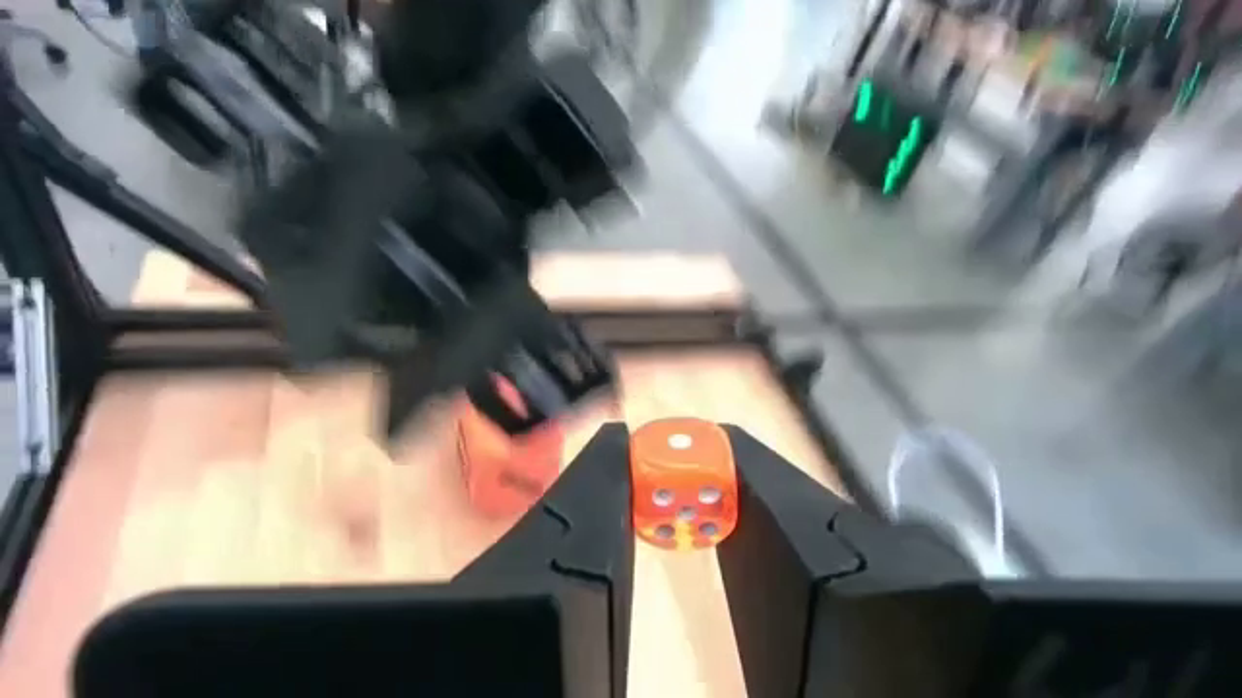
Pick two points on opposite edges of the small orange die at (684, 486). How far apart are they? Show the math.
Actual size ≈ 1.9 cm
Opposite edges: (681, 420), (688, 549)
Size in pixels = √((688 - 681)² + (549 - 420)²) = 129 px
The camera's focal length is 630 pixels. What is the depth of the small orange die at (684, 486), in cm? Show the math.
Depth = focal length · actual size / size in pixels = 630 · 1.9 / 129 = 9.3 cm
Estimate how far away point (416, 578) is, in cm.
52.0
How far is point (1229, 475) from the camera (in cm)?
246.5
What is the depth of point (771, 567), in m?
0.074
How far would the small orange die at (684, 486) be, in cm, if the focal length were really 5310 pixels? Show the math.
Depth = focal length · actual size / size in pixels = 5310 · 1.9 / 129 = 78.2 cm
